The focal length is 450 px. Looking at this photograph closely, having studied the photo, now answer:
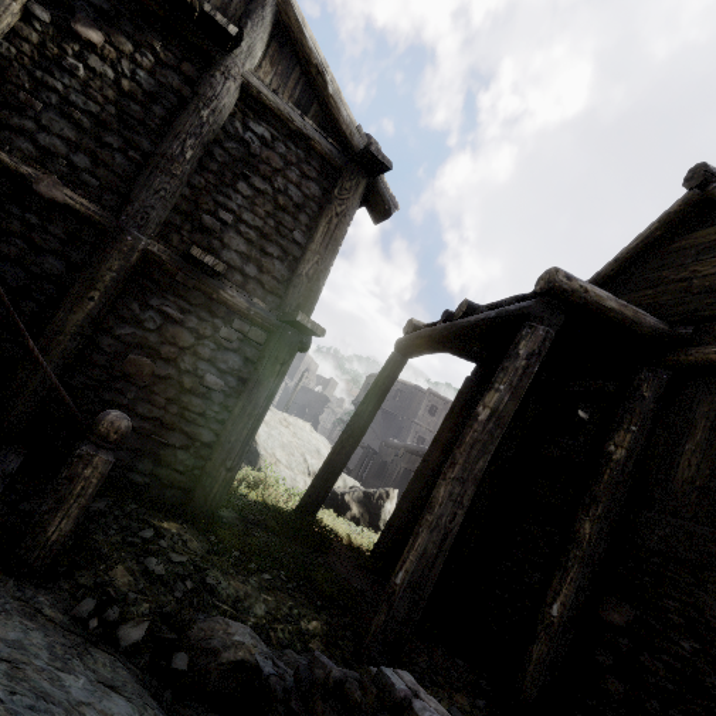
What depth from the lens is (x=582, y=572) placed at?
19.1ft

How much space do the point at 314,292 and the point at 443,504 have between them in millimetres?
3417

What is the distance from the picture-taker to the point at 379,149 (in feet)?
22.4

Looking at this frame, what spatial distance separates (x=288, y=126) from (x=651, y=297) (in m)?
6.55

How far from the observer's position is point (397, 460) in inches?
822

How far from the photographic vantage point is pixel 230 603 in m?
4.67

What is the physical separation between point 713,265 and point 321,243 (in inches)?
232

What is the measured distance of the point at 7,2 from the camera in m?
4.75

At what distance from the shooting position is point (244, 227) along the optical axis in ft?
20.9

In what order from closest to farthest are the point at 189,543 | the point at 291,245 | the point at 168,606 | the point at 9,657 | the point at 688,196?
the point at 9,657
the point at 168,606
the point at 189,543
the point at 291,245
the point at 688,196

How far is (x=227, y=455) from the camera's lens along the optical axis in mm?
6245

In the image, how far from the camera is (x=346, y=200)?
7.09 meters

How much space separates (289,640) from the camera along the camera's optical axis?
4753 mm

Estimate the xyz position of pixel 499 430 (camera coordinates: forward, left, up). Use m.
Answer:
(5.75, -1.74, -0.88)

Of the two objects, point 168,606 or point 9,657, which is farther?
point 168,606

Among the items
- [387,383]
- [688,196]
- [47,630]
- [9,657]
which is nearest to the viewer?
[9,657]

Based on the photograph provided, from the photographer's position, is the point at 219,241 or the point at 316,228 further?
the point at 316,228

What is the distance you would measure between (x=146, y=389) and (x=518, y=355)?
4.81 metres

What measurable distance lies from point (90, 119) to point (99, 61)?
78cm

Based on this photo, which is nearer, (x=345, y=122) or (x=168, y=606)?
(x=168, y=606)

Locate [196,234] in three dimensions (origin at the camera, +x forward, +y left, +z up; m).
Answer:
(5.99, 2.21, 1.68)

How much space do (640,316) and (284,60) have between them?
6.53 metres

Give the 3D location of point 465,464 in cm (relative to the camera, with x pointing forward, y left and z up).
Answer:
(560, -128, -127)
